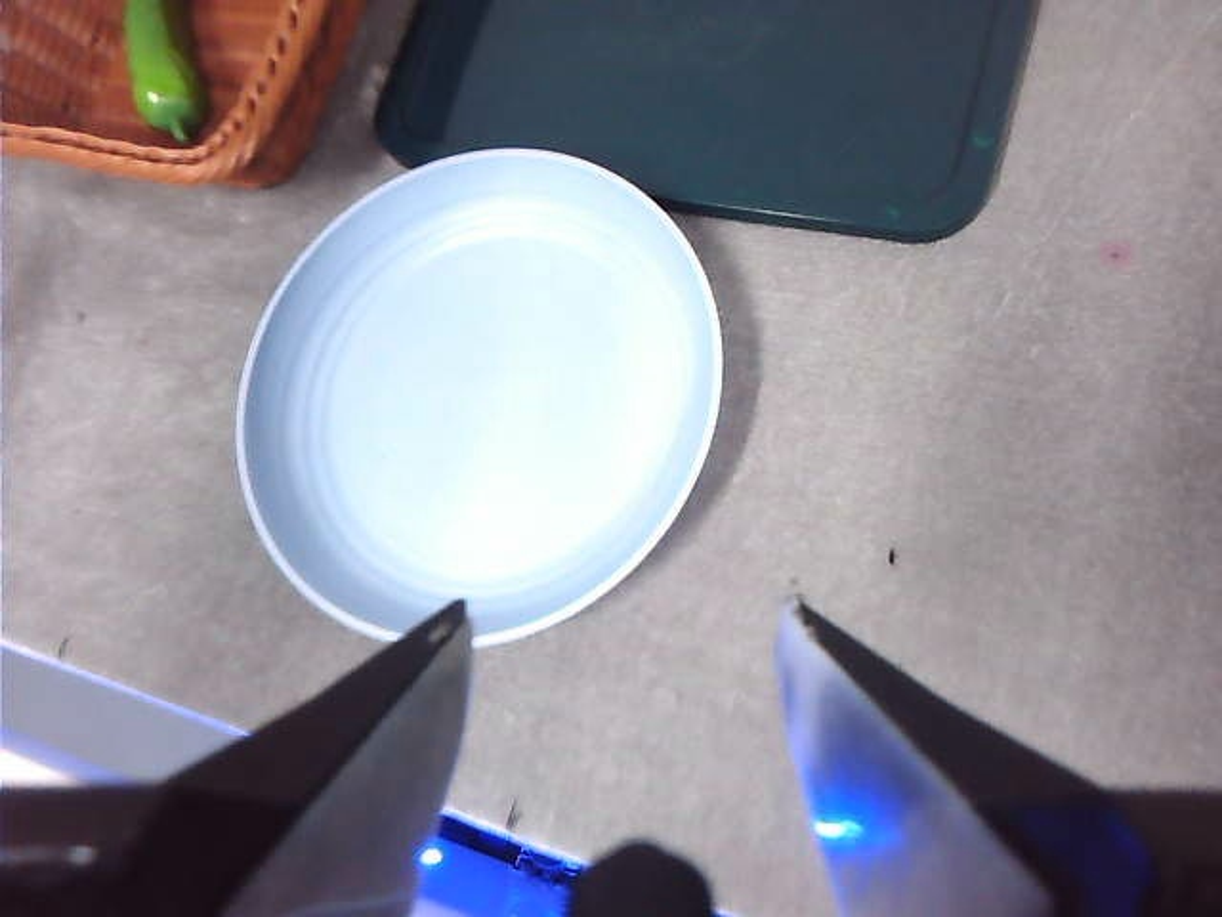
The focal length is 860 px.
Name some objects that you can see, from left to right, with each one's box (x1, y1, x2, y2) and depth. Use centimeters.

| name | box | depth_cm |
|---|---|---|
| brown wicker basket | [0, 0, 365, 187] | 34.1 |
| green chili pepper | [124, 0, 208, 143] | 40.0 |
| white round plate | [237, 149, 722, 644] | 35.3 |
| dark green tray | [376, 0, 1035, 241] | 33.4 |

